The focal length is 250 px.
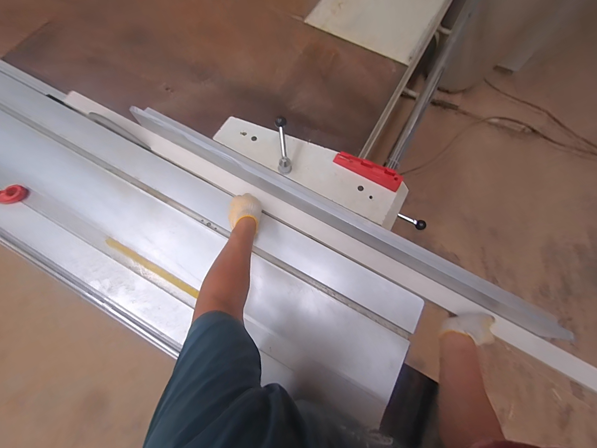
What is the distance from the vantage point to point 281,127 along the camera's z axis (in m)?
0.63

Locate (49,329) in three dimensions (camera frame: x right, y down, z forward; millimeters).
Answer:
(-1488, 632, 1496)

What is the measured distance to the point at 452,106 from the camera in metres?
1.73

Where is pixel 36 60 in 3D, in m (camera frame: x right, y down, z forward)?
(-0.876, -0.547, 0.836)

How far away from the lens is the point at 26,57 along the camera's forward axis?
83.4 centimetres

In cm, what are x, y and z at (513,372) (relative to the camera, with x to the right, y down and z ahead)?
(113.7, 78.7, 132.4)

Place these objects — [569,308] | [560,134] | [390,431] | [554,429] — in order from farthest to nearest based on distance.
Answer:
[560,134], [569,308], [554,429], [390,431]

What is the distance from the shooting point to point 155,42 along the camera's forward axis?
2.850ft

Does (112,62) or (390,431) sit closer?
(390,431)

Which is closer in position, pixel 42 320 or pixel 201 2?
pixel 201 2

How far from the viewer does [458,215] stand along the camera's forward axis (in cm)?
161.0

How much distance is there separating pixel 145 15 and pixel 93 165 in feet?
2.01

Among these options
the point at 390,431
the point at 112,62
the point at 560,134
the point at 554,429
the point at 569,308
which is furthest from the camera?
the point at 560,134

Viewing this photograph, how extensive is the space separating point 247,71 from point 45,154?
0.63 m

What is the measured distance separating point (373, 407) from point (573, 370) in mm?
470

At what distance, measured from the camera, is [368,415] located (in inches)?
21.67

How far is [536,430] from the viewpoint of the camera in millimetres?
1243

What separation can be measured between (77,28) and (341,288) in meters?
1.26

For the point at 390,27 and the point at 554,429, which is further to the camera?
the point at 554,429

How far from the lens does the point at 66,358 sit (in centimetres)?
150.7

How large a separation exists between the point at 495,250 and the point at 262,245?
154.5 cm

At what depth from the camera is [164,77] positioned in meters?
0.82

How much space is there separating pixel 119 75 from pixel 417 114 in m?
0.99
